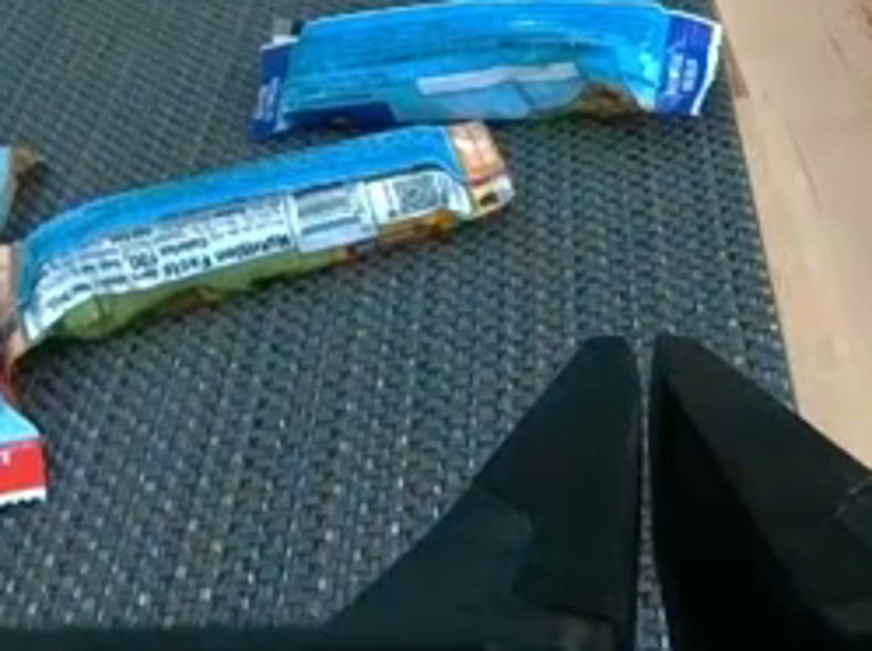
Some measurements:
Compute the real length of the green-and-tan bar at (250, 236).
(a) 0.118 metres
(b) 0.058 metres
-> a
From where this photo was taken, how far away is the blue bar at (485, 64)?
(a) 0.298 metres
(b) 0.647 metres
-> a
please estimate depth for the green-and-tan bar at (250, 236)
(a) 0.269 metres
(b) 0.909 metres
(c) 0.494 metres
-> a
